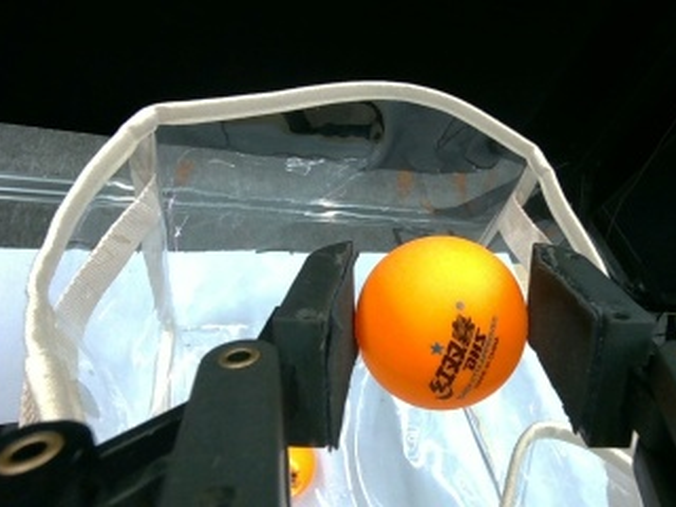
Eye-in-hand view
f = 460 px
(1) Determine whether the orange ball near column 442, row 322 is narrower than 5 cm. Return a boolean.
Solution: True
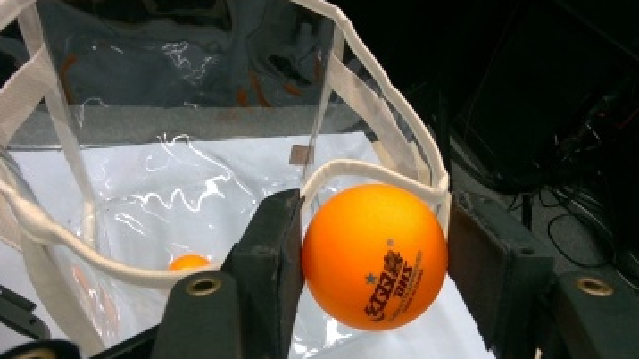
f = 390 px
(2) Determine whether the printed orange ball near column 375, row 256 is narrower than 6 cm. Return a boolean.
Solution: True
